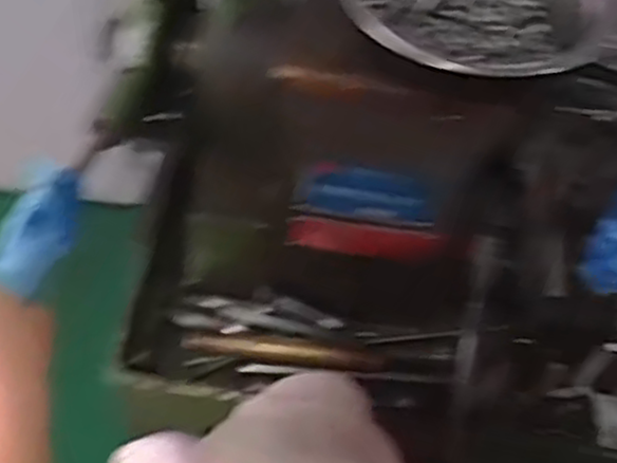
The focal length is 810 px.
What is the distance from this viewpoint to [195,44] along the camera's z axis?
58.0cm

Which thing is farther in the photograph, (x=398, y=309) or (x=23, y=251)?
(x=398, y=309)

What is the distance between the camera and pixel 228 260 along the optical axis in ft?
2.276

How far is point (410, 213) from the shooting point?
0.609 metres

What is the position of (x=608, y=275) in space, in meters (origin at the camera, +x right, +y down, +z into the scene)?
(0.188, 0.027, 0.517)

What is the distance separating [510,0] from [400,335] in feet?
1.036

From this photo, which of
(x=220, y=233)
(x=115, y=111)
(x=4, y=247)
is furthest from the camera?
(x=220, y=233)

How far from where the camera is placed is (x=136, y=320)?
686 mm

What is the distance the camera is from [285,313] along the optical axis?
711 millimetres

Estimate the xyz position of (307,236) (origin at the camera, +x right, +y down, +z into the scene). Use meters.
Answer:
(0.000, 0.004, 0.641)

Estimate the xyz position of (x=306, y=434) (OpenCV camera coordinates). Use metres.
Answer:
(-0.001, 0.114, 0.461)

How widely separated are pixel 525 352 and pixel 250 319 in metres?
0.246

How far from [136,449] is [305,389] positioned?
0.386ft

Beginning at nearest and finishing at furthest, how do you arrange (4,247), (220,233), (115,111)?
1. (4,247)
2. (115,111)
3. (220,233)

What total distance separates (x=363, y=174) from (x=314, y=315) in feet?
0.568

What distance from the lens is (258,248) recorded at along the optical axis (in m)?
0.668

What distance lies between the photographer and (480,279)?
640 mm

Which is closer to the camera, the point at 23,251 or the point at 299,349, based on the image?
the point at 23,251

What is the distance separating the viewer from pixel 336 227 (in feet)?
2.065

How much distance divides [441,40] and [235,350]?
32.4 cm

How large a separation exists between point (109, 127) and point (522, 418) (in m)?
0.410

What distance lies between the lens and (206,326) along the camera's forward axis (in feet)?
2.339

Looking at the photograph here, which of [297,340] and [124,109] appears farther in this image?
[297,340]
